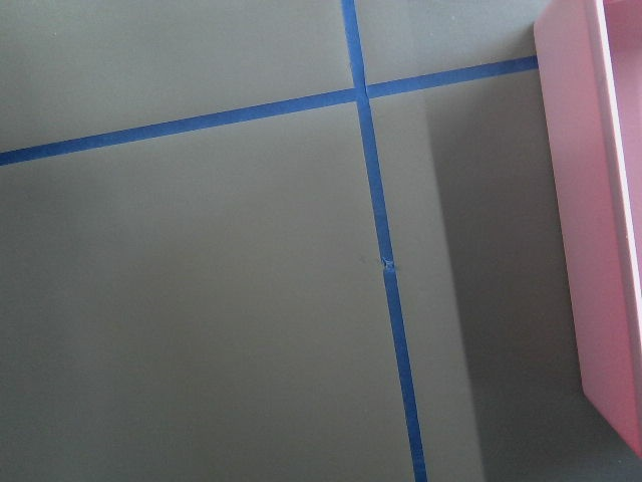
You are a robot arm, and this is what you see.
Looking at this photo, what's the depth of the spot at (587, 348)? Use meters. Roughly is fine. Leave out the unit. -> 0.34
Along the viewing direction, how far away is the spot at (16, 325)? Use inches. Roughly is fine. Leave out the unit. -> 15
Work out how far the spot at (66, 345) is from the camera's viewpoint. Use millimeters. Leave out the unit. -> 387
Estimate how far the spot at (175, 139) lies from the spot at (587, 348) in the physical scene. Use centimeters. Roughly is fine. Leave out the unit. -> 35
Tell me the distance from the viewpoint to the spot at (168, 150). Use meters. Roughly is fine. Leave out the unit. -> 0.37
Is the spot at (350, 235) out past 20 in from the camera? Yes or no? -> no
